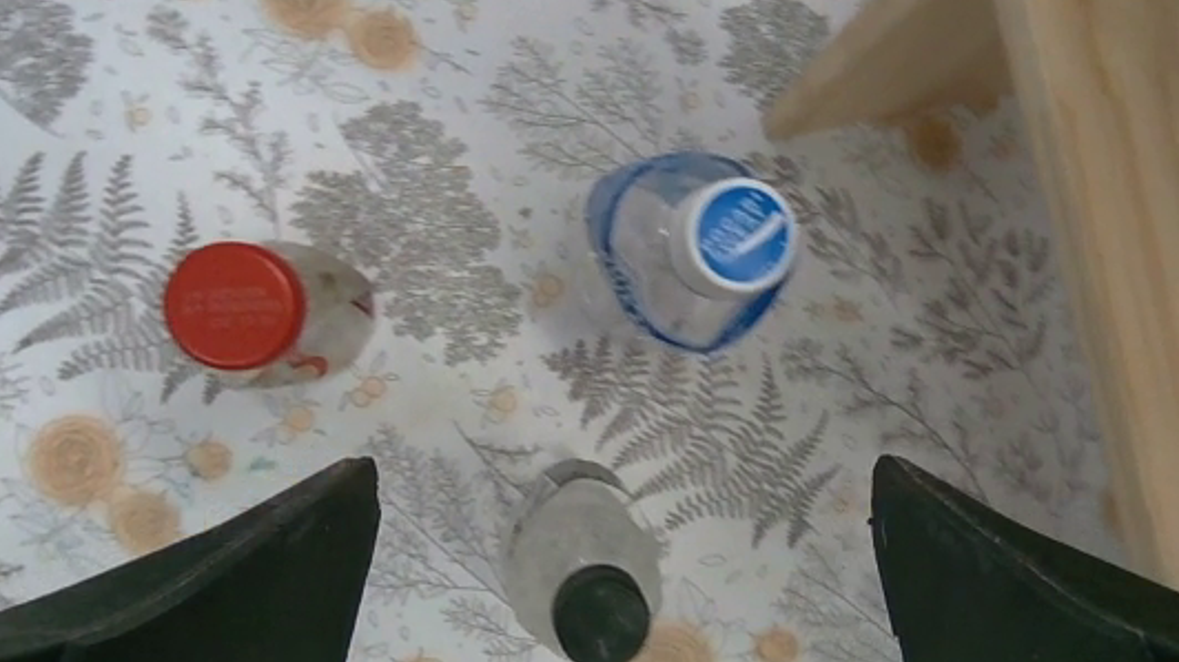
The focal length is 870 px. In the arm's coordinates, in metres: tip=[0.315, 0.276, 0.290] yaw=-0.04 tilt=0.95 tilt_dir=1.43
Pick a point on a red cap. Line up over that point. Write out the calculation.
Red cap: at (233, 302)
Spot straight below the gripper: (549, 445)
Offset right in the picture ≈ -0.102 m
Offset up in the picture ≈ 0.046 m
Picture right, in the arm's axes = (cos(yaw), sin(yaw)) = (cos(-0.04), sin(-0.04)) = (0.999, -0.040)
Picture up, in the arm's axes = (-sin(yaw), cos(yaw)) = (0.040, 0.999)
Move = offset right × picture right + offset up × picture up = -0.102 × (0.999, -0.040) + 0.046 × (0.040, 0.999) = (-0.100, 0.050) m
Target = tip + move = (0.315, 0.276) + (-0.100, 0.050) = (0.215, 0.326) m
Length of the move = √((-0.100)² + 0.050²) = 0.112 m
Lined up to begin with (within 0.02 m)? 0.112 ≥ 0.02, so no
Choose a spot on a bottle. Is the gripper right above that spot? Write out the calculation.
Bottle: at (690, 233)
Spot straight below the gripper: (549, 445)
Offset right in the picture ≈ 0.026 m
Offset up in the picture ≈ 0.058 m
Picture right, in the arm's axes = (cos(yaw), sin(yaw)) = (cos(-0.04), sin(-0.04)) = (0.999, -0.040)
Picture up, in the arm's axes = (-sin(yaw), cos(yaw)) = (0.040, 0.999)
Move = offset right × picture right + offset up × picture up = 0.026 × (0.999, -0.040) + 0.058 × (0.040, 0.999) = (0.028, 0.057) m
Target = tip + move = (0.315, 0.276) + (0.028, 0.057) = (0.343, 0.333) m
Length of the move = √(0.028² + 0.057²) = 0.064 m
Lined up (within 0.02 m)? 0.064 ≥ 0.02, so no
